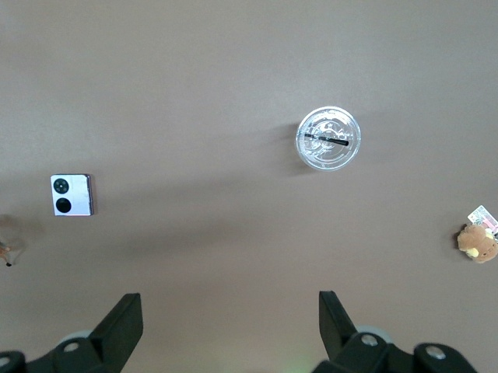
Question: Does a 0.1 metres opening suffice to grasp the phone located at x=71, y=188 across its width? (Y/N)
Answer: Y

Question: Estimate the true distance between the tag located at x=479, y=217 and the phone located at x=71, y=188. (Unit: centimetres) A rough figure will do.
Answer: 83 centimetres

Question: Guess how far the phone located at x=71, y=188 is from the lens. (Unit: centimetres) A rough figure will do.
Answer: 60 centimetres

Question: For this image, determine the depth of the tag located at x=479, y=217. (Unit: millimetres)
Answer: 612 millimetres

